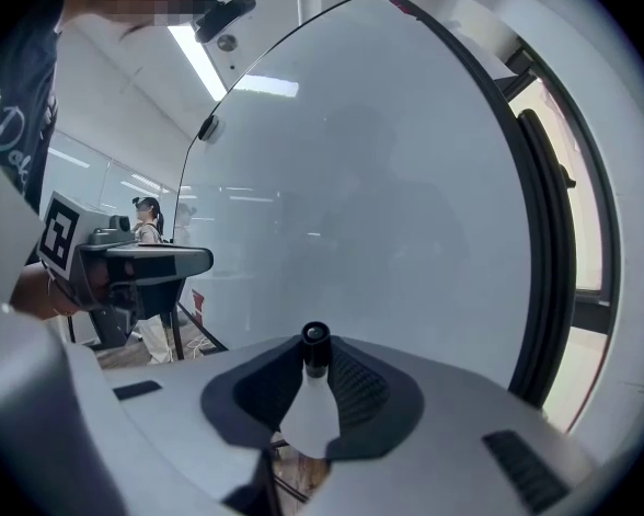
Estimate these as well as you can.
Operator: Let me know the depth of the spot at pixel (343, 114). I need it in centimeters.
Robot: 16.3
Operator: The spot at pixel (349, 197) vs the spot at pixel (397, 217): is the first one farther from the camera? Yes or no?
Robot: Yes.
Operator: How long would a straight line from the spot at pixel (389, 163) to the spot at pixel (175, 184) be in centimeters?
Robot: 375.7
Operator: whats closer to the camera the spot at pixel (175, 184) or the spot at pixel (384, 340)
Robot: spot at pixel (384, 340)
